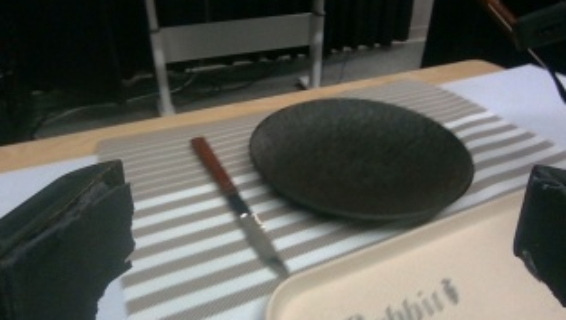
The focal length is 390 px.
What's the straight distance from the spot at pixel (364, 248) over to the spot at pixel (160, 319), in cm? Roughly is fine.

Roughly 14 centimeters.

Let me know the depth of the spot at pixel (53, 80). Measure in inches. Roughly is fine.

About 69 inches.

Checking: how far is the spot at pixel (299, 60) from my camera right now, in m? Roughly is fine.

It's roughly 2.43 meters from the lens.

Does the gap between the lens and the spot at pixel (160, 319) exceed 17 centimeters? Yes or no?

yes

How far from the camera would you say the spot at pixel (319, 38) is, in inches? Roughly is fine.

Close to 74 inches.

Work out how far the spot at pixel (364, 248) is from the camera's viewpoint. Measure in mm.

It's about 275 millimeters away.

